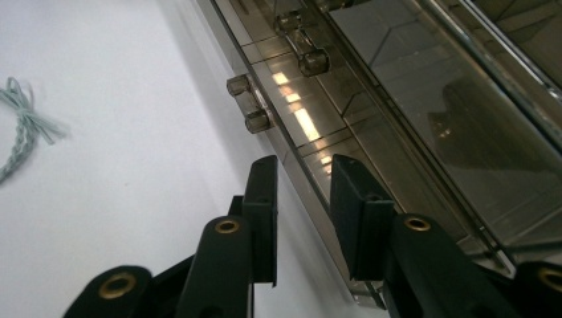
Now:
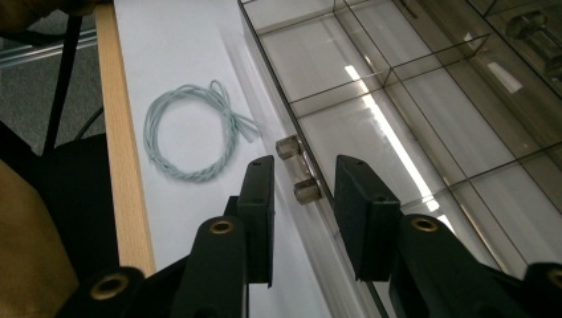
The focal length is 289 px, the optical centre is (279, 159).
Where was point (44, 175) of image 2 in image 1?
out of view
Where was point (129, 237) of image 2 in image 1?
out of view
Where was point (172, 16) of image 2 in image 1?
out of view
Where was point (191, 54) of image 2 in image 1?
out of view
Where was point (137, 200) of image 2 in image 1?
out of view
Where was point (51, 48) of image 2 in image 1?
out of view
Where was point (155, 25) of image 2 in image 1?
out of view
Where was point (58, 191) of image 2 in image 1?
out of view
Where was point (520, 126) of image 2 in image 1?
[326, 118]
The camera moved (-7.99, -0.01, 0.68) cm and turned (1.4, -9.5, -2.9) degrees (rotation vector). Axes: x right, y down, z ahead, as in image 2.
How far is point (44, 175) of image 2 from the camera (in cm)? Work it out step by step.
Match in image 1: out of view, so can't triangulate
Depth ≈ 27.7 cm
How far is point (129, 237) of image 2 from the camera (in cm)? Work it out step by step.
Match in image 1: out of view, so can't triangulate
Depth ≈ 16.5 cm
